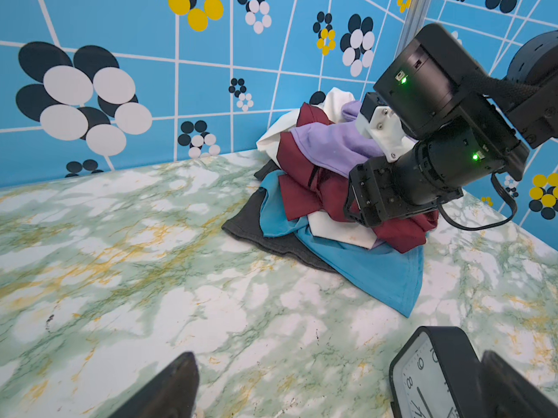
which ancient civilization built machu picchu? the inca
What is the distance between the point at x=278, y=402 and the maroon cloth @ x=308, y=186, measured point to point? Close to 11.1 inches.
Camera distance of the point at x=166, y=331? 13.8 inches from the camera.
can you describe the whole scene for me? a black robot gripper is reaching into a pile of colorful cloths on a marble-patterned tabletop. behind it is a blue wall with white grid lines and clusters of black, white and yellow dots. a black object with a pale face sits near the front of the table, and dark blurry shapes poke in at the bottom edge.
How much deeper does the point at x=226, y=183 sit in the image than the point at x=297, y=370? The point at x=226, y=183 is farther by 9.9 inches.
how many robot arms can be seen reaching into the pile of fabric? just one
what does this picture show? it shows a black robotic gripper picking at a heap of fabric on a marbled surface in front of a patterned blue backdrop.
